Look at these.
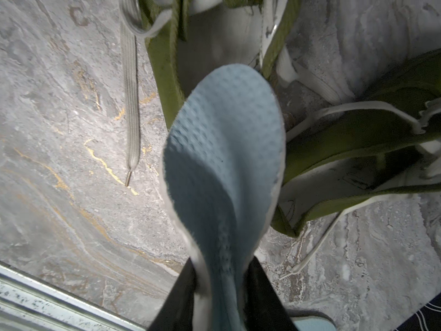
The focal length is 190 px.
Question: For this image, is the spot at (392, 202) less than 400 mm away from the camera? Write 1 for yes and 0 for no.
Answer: 1

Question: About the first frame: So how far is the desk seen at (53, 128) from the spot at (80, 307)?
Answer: Around 209 mm, point to point.

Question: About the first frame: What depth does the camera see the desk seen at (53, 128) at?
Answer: Roughly 174 mm from the viewpoint.

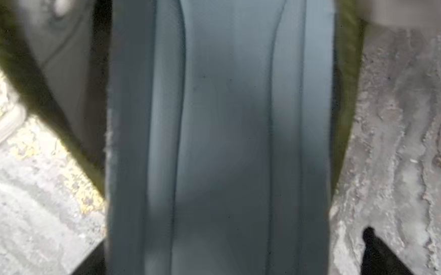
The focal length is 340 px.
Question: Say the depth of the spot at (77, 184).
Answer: Roughly 175 mm from the viewpoint.

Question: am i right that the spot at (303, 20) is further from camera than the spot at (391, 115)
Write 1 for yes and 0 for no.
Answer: 0

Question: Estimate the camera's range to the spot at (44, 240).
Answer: Somewhere near 184 mm.

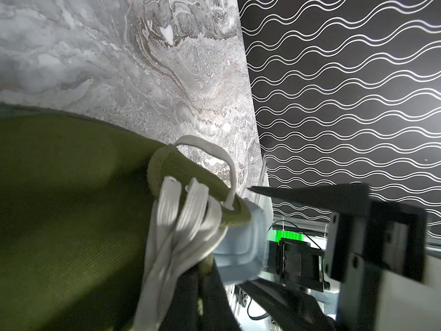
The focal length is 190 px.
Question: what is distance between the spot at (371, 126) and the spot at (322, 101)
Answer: Around 138 mm.

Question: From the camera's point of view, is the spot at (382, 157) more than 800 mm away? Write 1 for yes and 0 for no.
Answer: 0

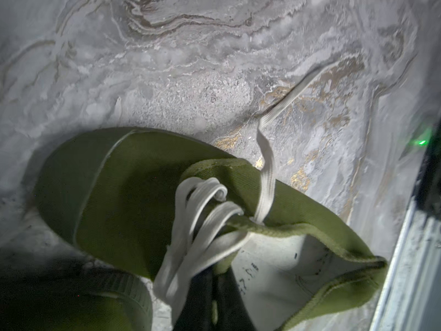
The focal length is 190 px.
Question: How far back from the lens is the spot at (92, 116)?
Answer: Around 152 mm.

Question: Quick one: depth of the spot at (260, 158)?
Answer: 199 mm, roughly.

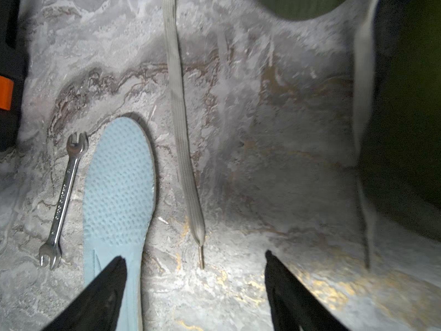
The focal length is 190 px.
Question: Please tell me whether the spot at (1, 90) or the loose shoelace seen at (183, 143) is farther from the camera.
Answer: My answer is the spot at (1, 90).

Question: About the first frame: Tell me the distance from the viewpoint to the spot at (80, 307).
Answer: Somewhere near 239 mm.

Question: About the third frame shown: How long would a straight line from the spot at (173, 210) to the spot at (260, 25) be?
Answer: approx 506 mm

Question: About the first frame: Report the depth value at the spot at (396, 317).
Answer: It's about 345 mm away.

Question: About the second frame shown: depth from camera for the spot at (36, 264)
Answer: Approximately 189 mm.

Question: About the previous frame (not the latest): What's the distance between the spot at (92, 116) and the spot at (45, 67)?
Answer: My estimate is 48 mm.

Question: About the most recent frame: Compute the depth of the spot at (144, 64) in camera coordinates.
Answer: Looks like 175 mm.

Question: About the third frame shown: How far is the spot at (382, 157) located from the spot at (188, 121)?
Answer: I'd say 584 mm.

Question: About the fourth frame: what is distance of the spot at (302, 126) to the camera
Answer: The spot at (302, 126) sits about 210 mm away.

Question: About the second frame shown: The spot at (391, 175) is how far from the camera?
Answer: It's 197 mm away.

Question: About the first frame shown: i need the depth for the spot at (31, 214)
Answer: 195 mm from the camera.

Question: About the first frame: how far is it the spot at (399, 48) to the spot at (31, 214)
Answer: Best guess: 425 mm.

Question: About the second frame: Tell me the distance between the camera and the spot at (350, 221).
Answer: The camera is 206 mm from the spot at (350, 221).

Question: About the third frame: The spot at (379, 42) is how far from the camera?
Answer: Somewhere near 416 mm.

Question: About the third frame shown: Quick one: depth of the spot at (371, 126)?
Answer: It's 517 mm away.

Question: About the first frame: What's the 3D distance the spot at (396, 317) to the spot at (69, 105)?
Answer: approx 590 mm

